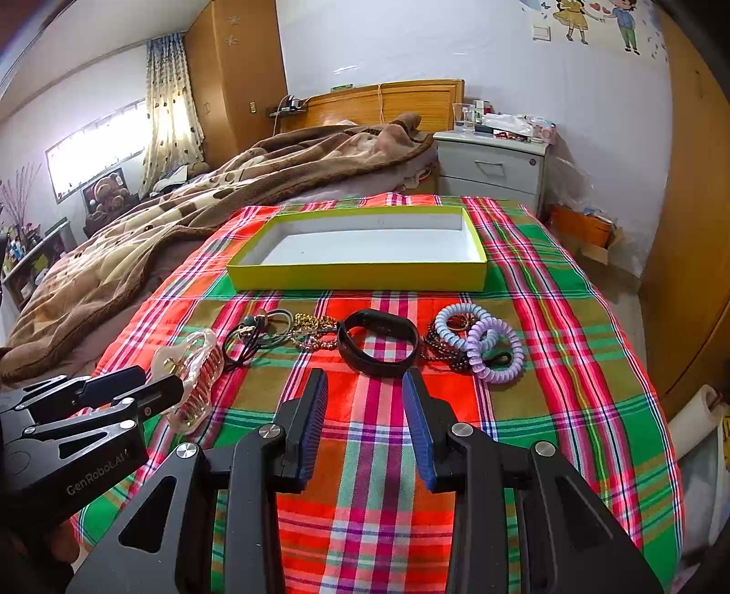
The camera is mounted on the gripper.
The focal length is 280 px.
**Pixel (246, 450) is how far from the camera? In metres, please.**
About 0.067 metres from the camera.

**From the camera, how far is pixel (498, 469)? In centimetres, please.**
5.8 centimetres, roughly.

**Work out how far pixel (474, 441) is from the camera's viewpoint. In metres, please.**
Roughly 0.071 metres from the viewpoint.

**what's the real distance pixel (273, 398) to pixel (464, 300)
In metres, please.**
Looks like 0.187 metres.

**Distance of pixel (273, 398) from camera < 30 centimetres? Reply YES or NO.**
YES

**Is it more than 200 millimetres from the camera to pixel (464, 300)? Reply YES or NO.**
YES

